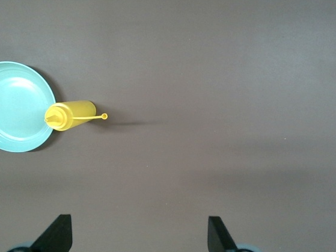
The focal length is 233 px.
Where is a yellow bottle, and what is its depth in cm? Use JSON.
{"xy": [73, 115], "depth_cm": 39.7}
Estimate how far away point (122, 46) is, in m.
0.500
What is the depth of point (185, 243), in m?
0.586
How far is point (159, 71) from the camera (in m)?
0.507
